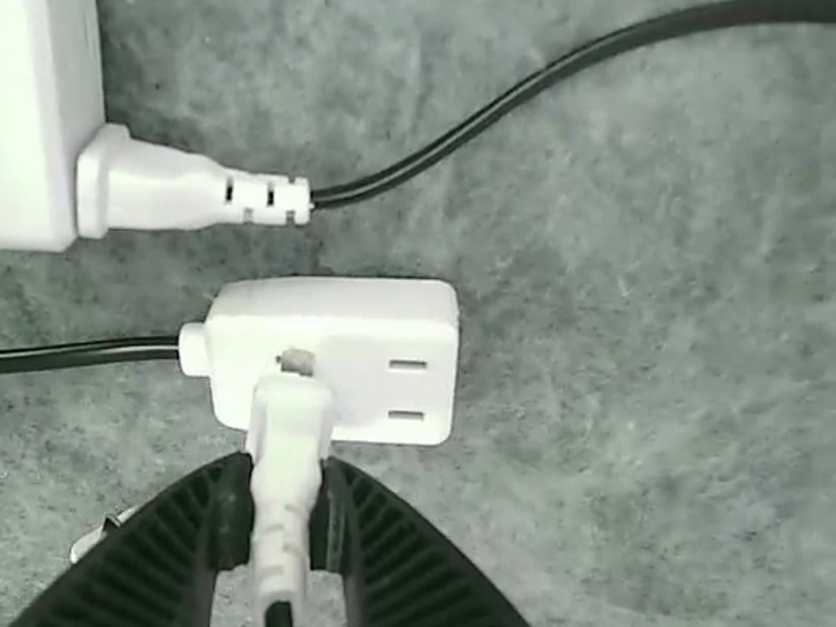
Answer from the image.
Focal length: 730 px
- If this photo is mirrored horizontally, which side of the white outlet will the corded plug at 163,192 be on, right or left?
- right
- To tow the corded plug at 163,192 farther from the white outlet, which way should the robot drag it, left or right?
- left
